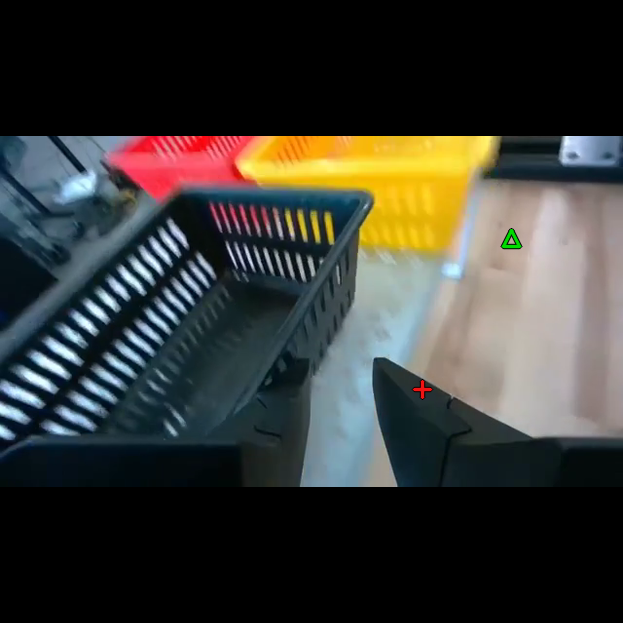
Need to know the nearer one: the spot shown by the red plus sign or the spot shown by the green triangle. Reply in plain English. Between the spot shown by the green triangle and the spot shown by the red plus sign, the nearer to the camera turns out to be the spot shown by the red plus sign.
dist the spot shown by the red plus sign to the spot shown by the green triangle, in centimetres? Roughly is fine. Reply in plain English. The spot shown by the green triangle lies at a distance from the spot shown by the red plus sign of about 32 cm.
